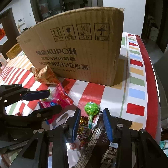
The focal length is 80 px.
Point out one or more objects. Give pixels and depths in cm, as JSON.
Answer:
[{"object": "green lollipop", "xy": [91, 108], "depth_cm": 12.4}, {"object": "glossy dark packet", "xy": [99, 139], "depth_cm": 9.9}]

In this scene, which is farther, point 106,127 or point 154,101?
point 154,101

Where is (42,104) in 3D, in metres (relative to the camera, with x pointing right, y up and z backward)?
(-0.082, -0.038, -0.138)

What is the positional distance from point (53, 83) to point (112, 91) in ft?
0.451

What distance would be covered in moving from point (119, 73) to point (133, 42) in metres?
0.242

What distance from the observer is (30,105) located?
6.89 inches

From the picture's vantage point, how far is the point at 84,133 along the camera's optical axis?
108 mm

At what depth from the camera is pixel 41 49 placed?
0.132 m

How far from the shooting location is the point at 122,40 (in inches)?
11.78

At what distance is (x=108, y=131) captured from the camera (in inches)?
2.87

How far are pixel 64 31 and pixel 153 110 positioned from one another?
0.709 ft

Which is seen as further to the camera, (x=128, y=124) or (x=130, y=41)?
(x=130, y=41)

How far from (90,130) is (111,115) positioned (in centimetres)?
4.9

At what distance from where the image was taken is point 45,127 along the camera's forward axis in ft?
0.449

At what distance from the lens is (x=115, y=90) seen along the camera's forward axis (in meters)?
0.161

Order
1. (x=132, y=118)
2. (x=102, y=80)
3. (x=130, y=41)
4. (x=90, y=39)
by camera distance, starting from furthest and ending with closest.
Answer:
1. (x=130, y=41)
2. (x=102, y=80)
3. (x=132, y=118)
4. (x=90, y=39)

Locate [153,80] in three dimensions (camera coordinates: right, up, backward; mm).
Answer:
(185, 14, -155)

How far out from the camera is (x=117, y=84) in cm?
16.8
